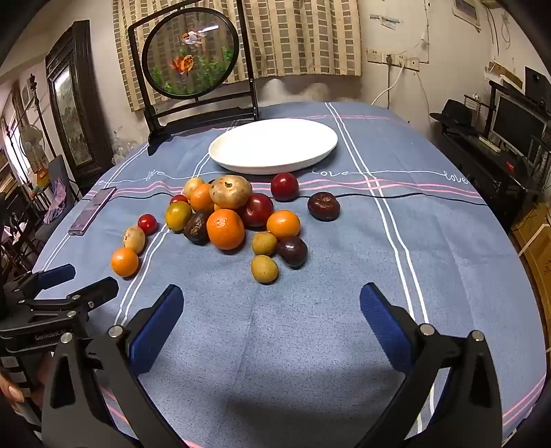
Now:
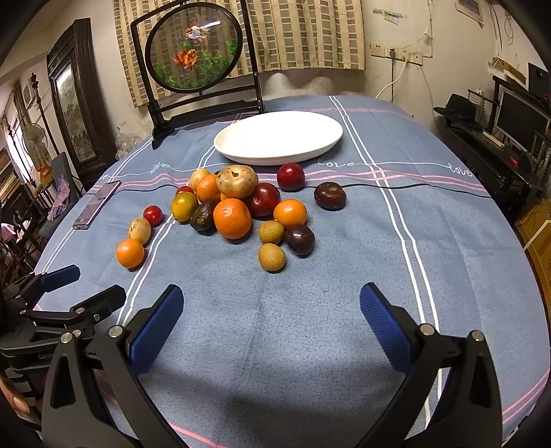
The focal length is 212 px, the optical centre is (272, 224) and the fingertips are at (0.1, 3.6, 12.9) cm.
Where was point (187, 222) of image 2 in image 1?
[180, 231]
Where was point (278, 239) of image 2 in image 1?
[270, 251]
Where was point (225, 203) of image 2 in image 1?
[218, 214]
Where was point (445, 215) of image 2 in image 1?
[439, 224]
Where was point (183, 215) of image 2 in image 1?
[176, 224]
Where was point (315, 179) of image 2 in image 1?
[309, 189]
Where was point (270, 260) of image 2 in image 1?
[263, 272]
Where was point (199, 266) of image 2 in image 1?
[192, 277]
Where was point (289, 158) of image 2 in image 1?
[283, 167]
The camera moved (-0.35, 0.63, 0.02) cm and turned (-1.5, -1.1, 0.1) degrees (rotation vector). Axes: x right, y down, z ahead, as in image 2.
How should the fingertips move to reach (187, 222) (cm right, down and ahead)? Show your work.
In image 1: (180, 231)
Lens distortion: small
Without the rotation = (180, 231) rotated by (1.5, 1.1, -0.1) degrees = (185, 226)
Shift in y = 226 - 222 = 4 px, too small to triangulate
Estimated depth ~ 28.2 cm
Right of the camera ~ -12.1 cm
Down from the camera ~ -0.4 cm
From the fingertips = (right, down, depth) - fingertips = (-12.1, -0.4, 28.2) - (0.1, 3.6, 12.9) = (-12.2, -4.0, 15.3) cm
Is that point where the fingertips would close? no
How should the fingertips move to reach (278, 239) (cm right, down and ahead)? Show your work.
In image 1: (270, 251)
Lens distortion: small
Without the rotation = (270, 251) rotated by (1.5, 1.1, -0.1) degrees = (274, 245)
Shift in y = 245 - 239 = 6 px, too small to triangulate
Estimated depth ~ 22.2 cm
Right of the camera = (x - centre x) * depth / focal length = (278 - 272) * 22.2 / 212 = 0.6 cm
Down from the camera = (y - centre y) * depth / focal length = (239 - 224) * 22.2 / 212 = 1.6 cm
From the fingertips = (right, down, depth) - fingertips = (0.6, 1.6, 22.2) - (0.1, 3.6, 12.9) = (0.5, -2.0, 9.3) cm
Is that point where the fingertips would close? no
